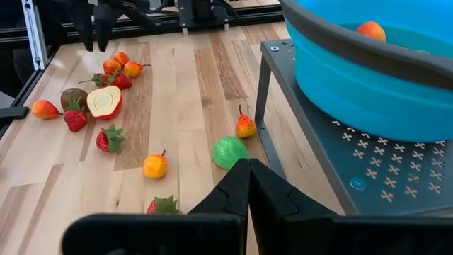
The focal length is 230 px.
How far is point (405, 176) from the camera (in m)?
0.144
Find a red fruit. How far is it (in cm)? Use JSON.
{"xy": [74, 116], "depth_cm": 35.8}
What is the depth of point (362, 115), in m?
0.149
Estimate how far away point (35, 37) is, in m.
0.493
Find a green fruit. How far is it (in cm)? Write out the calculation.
Location: (228, 149)
Opposite edges: (214, 160), (243, 143)
Apparent size = sqrt((243 - 214)**2 + (160 - 143)**2) = 34 px
Actual size ~ 4.7 cm
Depth = focal length * actual size / apparent size = 230 * 4.7 / 34 = 31.8 cm
